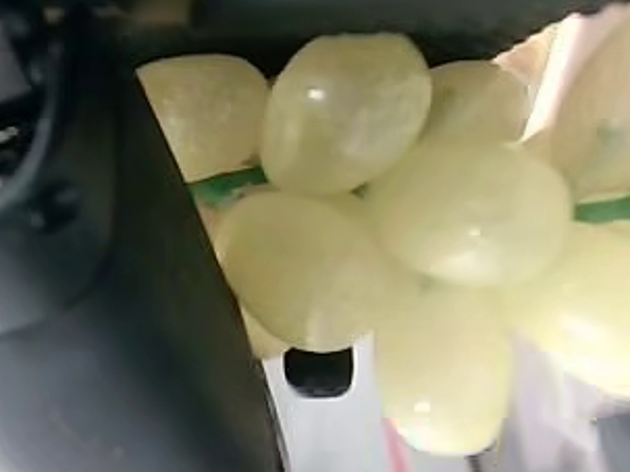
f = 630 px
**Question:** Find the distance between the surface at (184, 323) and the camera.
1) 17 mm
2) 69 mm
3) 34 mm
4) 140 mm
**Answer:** 2) 69 mm

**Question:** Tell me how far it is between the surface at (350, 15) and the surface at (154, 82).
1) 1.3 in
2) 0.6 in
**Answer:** 1) 1.3 in

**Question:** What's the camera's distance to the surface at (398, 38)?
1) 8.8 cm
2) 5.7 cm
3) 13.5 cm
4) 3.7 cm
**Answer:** 1) 8.8 cm

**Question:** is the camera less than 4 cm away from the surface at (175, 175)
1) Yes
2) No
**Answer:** 2) No

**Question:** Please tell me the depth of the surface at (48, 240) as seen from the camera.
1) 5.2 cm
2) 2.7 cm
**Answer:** 1) 5.2 cm

